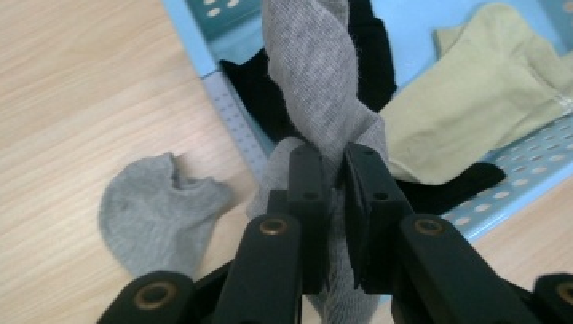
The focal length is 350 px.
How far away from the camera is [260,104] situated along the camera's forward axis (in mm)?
234

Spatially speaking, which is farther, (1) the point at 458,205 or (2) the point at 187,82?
(2) the point at 187,82

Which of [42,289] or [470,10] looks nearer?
[42,289]

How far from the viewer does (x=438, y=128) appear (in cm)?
26.2

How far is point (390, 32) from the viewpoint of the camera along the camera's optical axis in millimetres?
270

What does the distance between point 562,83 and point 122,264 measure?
13.49 inches

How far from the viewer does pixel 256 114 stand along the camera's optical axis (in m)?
0.239

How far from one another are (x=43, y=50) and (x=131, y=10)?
6.6cm

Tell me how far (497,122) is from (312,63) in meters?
0.230

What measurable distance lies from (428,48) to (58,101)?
28.1 centimetres

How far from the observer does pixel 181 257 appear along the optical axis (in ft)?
0.781

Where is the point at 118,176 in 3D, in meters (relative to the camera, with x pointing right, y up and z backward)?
(-0.109, -0.009, -0.229)

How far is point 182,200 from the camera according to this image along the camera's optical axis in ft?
0.706

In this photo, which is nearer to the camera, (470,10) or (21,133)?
(21,133)

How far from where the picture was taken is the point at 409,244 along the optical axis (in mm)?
65

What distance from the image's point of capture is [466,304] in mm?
50

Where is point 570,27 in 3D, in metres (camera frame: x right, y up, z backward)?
(0.235, 0.111, -0.272)

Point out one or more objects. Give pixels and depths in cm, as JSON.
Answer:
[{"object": "pale yellow sock", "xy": [487, 94], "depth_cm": 26.4}, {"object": "grey sock", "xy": [312, 61], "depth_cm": 8.9}]
